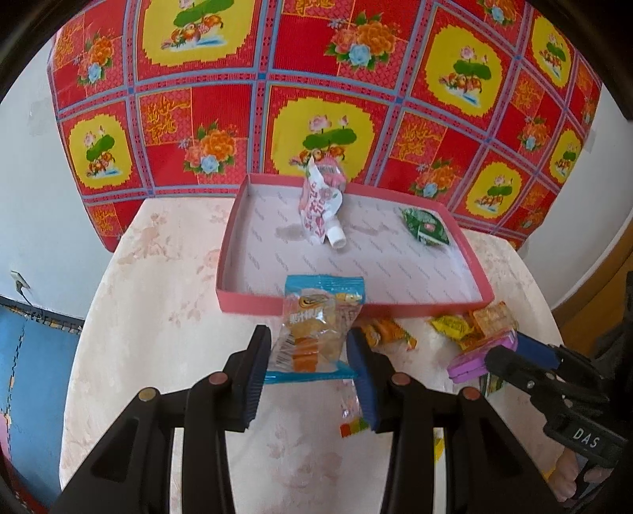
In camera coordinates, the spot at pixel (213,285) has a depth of 20 centimeters.
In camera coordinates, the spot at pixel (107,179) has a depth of 23 centimeters.
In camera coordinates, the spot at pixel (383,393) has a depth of 7 centimeters.
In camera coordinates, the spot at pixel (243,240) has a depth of 24 centimeters.
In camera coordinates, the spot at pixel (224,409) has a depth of 7 centimeters.
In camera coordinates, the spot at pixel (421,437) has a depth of 5 centimeters.
